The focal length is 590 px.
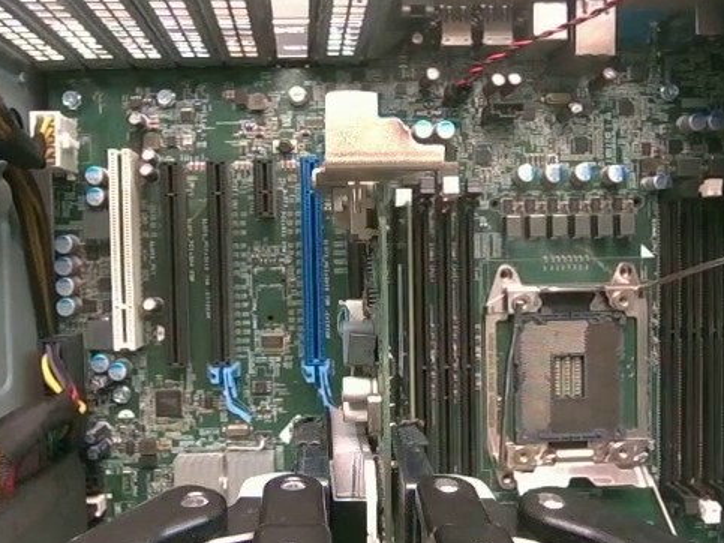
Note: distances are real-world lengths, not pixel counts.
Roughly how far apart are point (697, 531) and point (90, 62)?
0.348 meters

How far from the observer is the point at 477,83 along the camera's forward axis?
267 mm

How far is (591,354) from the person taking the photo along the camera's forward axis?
276 mm

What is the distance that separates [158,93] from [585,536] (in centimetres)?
23.6

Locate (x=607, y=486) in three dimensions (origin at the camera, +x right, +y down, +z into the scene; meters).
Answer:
(0.109, 0.096, 0.268)

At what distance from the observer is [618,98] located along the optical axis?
0.277 m

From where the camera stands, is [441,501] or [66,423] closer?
[441,501]

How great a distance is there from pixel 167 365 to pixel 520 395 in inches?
6.32

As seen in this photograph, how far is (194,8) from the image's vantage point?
0.196m

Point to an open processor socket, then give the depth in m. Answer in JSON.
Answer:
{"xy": [565, 381], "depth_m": 0.276}

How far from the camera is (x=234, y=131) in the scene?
0.260 metres

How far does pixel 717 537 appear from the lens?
0.287 meters

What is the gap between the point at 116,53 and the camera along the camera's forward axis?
236 millimetres

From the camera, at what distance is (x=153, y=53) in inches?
9.35

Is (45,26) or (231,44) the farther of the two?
(231,44)

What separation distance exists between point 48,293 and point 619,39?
27.8 centimetres

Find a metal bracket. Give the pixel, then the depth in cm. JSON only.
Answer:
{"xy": [363, 150], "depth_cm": 12.8}

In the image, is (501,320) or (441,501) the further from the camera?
(501,320)

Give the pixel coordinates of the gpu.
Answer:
(363, 350)

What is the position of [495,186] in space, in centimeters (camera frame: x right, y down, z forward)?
(6.0, -3.8, 27.2)
